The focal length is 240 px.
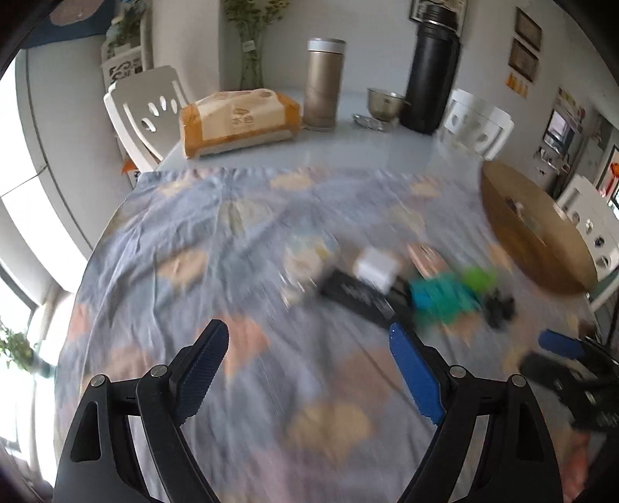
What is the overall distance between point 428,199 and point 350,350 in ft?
0.80

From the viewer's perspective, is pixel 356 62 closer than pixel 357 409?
No

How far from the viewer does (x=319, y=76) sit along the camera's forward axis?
1.137 feet

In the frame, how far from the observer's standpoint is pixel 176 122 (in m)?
0.54

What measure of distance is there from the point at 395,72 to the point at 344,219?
94.5 cm

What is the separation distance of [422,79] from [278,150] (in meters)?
0.44

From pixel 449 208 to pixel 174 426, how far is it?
0.36 m

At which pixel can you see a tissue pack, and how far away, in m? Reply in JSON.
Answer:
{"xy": [240, 120], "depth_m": 0.314}

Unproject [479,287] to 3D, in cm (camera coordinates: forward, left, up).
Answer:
(17.3, -15.7, -2.7)

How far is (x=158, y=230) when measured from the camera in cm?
21.7

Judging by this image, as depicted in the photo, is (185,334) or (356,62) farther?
(356,62)

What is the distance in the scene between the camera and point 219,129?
0.31 metres

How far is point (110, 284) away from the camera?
0.17 m

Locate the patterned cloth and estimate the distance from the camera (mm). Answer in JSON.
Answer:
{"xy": [174, 248], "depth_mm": 204}

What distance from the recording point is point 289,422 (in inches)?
4.82

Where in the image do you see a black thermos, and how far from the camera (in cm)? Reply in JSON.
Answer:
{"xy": [431, 73], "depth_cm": 38.9}

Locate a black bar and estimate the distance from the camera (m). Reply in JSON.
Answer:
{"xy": [360, 298], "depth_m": 0.176}

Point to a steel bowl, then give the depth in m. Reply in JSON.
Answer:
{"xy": [384, 102], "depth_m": 0.485}

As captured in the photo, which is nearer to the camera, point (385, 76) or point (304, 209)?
point (304, 209)

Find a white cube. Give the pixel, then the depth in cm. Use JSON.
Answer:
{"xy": [376, 267], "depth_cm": 17.8}

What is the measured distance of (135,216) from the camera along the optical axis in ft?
0.75

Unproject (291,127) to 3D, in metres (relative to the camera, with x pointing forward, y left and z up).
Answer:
(0.357, 0.026, 0.221)

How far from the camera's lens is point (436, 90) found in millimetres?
416
